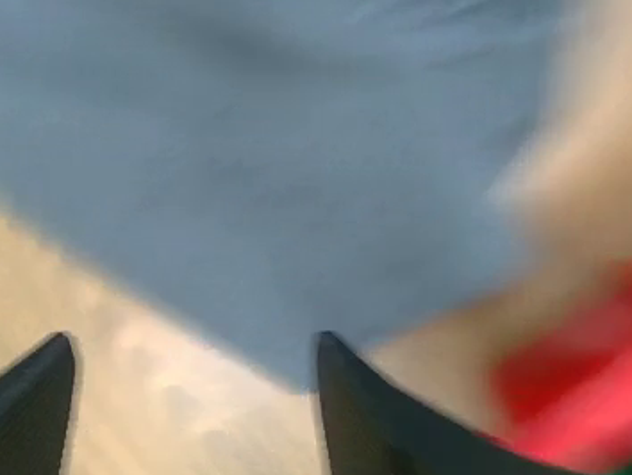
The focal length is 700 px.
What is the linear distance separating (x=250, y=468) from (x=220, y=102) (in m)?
0.14

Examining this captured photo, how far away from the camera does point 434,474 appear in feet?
0.25

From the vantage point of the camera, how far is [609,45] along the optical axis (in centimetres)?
23.7

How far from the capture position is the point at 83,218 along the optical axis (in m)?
0.24

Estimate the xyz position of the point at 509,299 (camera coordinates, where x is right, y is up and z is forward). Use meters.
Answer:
(0.067, -0.022, 0.257)

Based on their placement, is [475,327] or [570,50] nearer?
[570,50]

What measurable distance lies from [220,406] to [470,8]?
0.16 meters

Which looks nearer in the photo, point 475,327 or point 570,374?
point 570,374

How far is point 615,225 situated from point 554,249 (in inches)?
0.82

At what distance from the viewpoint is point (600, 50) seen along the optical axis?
0.24m

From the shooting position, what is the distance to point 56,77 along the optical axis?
0.23 metres

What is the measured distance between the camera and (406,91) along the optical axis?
0.776ft

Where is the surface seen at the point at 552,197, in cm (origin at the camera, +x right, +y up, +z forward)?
(7.8, 1.3, 24.8)

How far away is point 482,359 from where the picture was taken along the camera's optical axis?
26.2cm

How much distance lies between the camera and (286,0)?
0.23 m

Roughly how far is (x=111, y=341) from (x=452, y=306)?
12.4cm

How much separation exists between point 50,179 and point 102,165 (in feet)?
0.06

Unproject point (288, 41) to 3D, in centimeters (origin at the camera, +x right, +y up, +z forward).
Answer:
(-0.9, 6.3, 23.0)

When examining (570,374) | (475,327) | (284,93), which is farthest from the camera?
(475,327)

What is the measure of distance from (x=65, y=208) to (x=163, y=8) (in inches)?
3.01

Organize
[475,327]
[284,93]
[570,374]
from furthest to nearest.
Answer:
[475,327]
[284,93]
[570,374]

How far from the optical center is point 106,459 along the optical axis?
265mm

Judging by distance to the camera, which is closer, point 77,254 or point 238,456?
point 77,254
